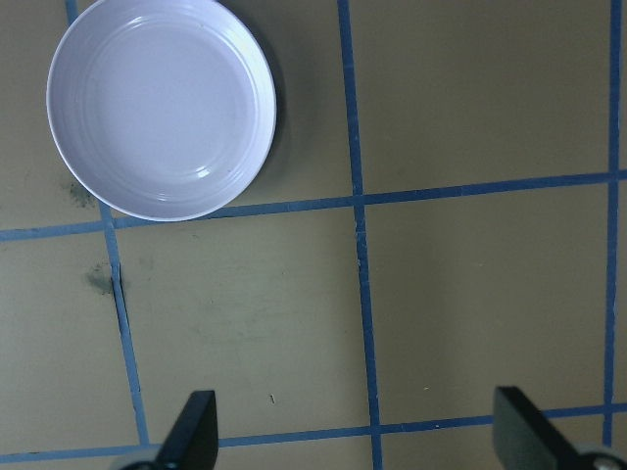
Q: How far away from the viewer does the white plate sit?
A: 41.1 centimetres
